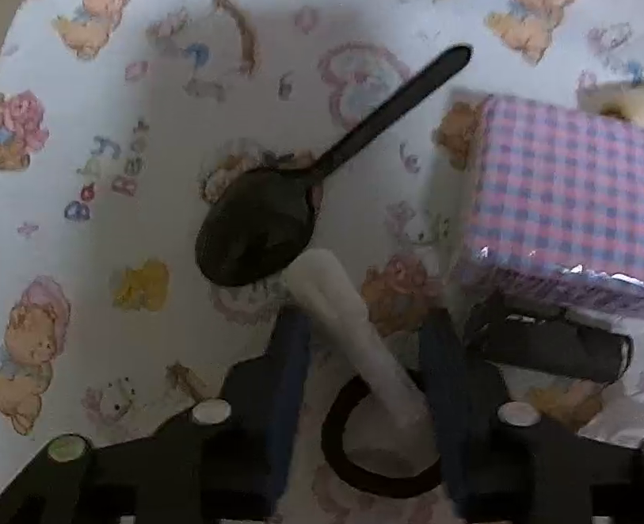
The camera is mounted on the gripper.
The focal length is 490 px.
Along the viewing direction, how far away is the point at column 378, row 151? About 14.8 cm from the camera.
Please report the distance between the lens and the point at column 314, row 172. Depth: 14.4 cm.
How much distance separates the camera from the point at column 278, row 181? The point at column 278, row 181 sits about 14.0 cm away.
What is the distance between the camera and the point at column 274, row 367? It's 9.8 cm away.
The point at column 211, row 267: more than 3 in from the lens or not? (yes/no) Yes.
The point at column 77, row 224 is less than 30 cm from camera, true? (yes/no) Yes.
